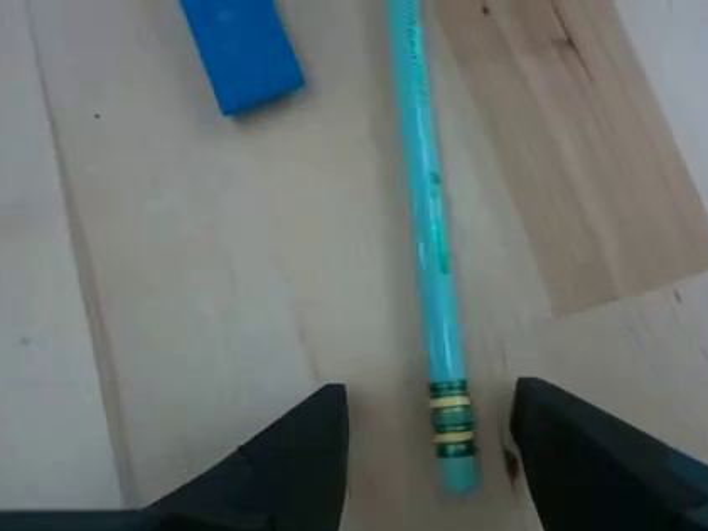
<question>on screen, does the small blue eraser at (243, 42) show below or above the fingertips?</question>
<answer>Above</answer>
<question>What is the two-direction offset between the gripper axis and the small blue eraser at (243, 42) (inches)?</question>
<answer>1.4 inches left / 2.7 inches up</answer>
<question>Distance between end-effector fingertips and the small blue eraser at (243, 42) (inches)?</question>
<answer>Approx. 3.1 inches</answer>
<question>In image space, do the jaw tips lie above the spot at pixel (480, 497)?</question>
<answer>Yes</answer>
